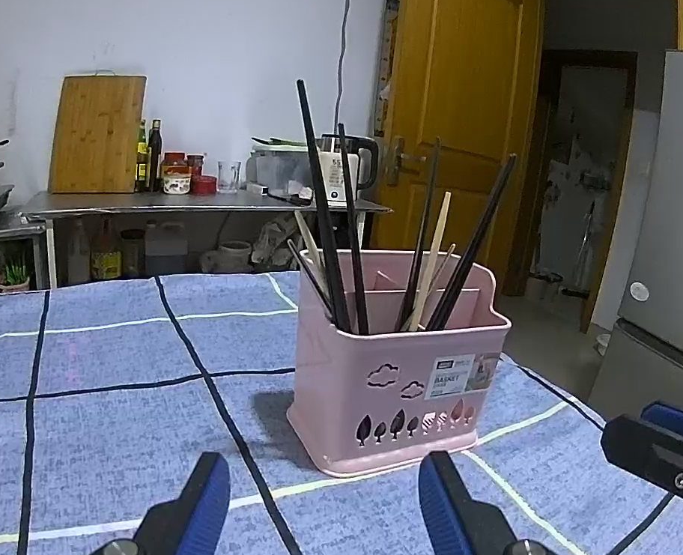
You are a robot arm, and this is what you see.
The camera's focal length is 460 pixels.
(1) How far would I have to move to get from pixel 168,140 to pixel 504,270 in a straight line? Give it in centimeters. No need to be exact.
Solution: Roughly 166 centimeters.
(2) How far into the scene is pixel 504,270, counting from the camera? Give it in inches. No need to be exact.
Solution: Its depth is about 88 inches.
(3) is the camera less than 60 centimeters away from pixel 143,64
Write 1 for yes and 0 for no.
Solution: 0
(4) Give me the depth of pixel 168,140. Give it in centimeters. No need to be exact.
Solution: Its depth is about 161 centimeters.
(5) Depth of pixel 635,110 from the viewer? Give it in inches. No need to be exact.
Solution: Close to 97 inches.
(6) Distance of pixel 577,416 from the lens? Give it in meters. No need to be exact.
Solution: It's roughly 0.41 meters from the lens.
